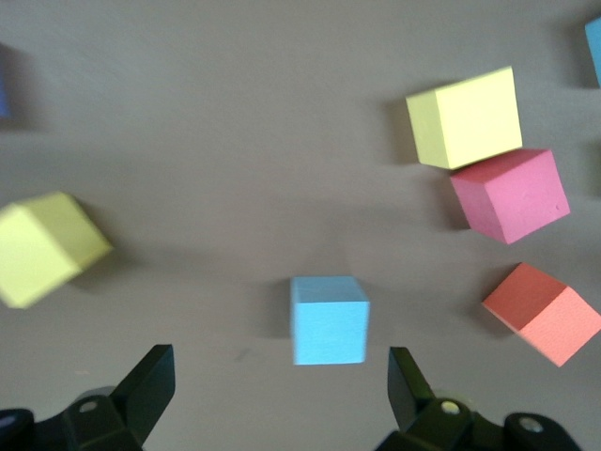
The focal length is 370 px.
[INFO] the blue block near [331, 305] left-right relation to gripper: right
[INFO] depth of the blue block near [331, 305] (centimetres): 29.9
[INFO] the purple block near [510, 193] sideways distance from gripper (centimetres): 17.6 to the right
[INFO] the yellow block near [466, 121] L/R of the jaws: right
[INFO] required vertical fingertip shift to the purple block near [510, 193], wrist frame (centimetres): 8.0 up
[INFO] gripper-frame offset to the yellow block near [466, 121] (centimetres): 13.2 to the right; 13.3 up; 12.0 forward
